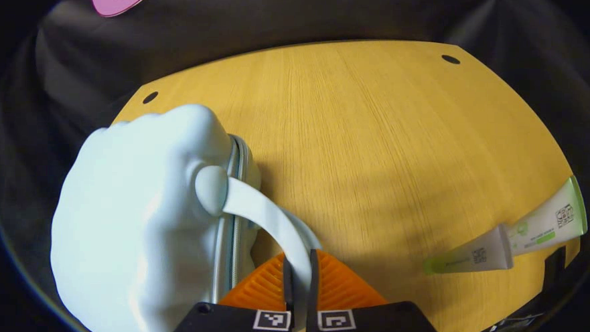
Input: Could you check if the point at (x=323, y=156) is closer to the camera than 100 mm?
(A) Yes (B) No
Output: (B) No
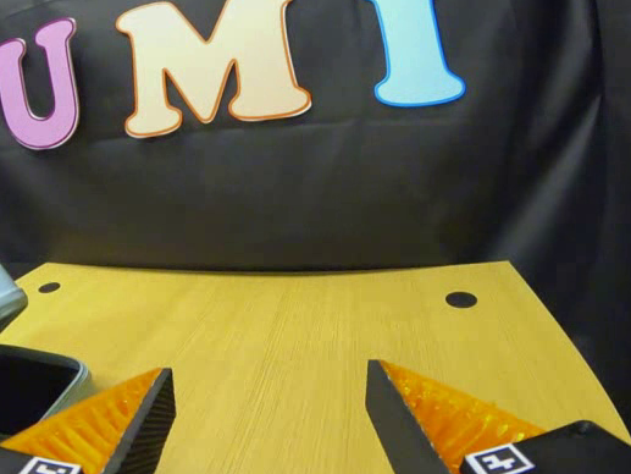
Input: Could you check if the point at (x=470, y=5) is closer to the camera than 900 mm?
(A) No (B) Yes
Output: (B) Yes
